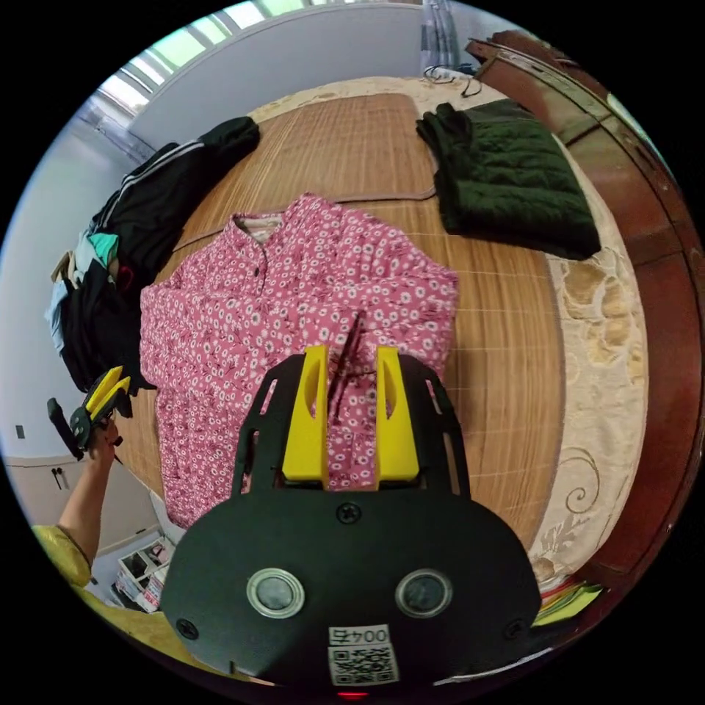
Estimate how far from the lens pixel (489, 501) is. -> The camera is 28cm from pixel (489, 501).
Taking 17cm as the threshold, is pixel (345, 288) beyond it from the camera? Return a boolean. -> True
In this picture, how far from the camera is pixel (490, 418)? -> Roughly 30cm.
